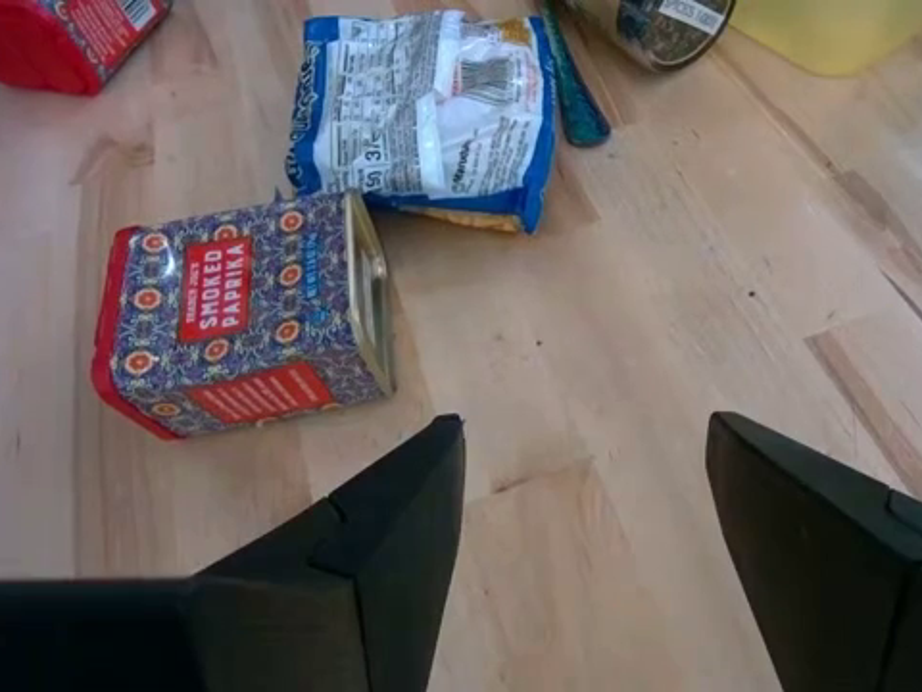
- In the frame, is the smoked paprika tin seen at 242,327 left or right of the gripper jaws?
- Left.
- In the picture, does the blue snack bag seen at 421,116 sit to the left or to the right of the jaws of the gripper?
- Left.
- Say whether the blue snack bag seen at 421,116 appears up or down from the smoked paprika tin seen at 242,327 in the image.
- Up.
